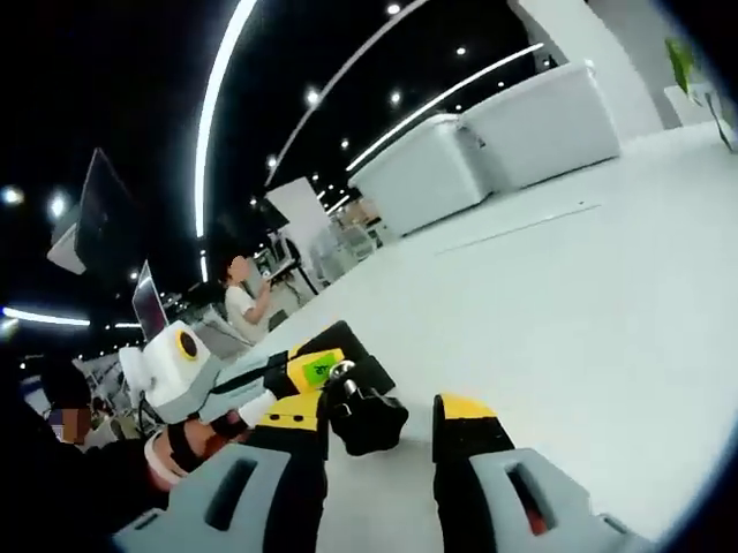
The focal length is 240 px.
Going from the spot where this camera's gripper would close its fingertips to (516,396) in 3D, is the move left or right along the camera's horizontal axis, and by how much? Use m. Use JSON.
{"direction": "right", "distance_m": 0.057}

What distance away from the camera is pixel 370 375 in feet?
0.455

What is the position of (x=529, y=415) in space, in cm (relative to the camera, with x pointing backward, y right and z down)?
(-8.4, 6.9, 6.4)

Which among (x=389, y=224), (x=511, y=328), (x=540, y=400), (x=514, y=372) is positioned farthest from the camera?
(x=389, y=224)

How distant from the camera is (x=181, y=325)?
0.152m

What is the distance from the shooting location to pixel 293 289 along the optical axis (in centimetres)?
203.2

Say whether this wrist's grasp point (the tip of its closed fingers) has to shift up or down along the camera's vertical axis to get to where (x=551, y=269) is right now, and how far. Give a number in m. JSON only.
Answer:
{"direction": "up", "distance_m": 0.063}

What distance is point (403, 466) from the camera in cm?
9.6

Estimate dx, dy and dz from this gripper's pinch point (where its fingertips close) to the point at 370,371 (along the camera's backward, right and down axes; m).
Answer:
(-0.011, -0.018, 0.001)

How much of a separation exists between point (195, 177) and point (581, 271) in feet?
11.468

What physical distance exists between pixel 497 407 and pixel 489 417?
3.4 cm

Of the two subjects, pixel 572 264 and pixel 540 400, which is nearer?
pixel 540 400

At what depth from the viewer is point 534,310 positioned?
149 mm

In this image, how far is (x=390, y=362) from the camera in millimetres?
198

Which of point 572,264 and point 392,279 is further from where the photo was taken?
point 392,279

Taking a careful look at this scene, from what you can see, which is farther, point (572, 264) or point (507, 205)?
point (507, 205)

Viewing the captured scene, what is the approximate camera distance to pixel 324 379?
168mm

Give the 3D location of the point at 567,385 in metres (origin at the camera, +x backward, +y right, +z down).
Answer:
(-0.083, 0.090, 0.052)

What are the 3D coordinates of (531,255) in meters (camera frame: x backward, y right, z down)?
(-0.220, 0.157, -0.023)

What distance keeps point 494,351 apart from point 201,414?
0.212 metres

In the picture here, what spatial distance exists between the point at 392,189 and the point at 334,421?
0.753 metres

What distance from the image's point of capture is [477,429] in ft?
0.226

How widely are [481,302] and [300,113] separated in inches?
149.71

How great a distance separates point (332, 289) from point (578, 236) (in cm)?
59.1

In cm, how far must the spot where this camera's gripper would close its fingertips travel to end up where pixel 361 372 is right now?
2.5

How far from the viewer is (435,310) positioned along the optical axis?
240 mm

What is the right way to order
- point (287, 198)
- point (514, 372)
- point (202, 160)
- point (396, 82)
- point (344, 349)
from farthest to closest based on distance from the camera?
point (287, 198), point (396, 82), point (202, 160), point (344, 349), point (514, 372)
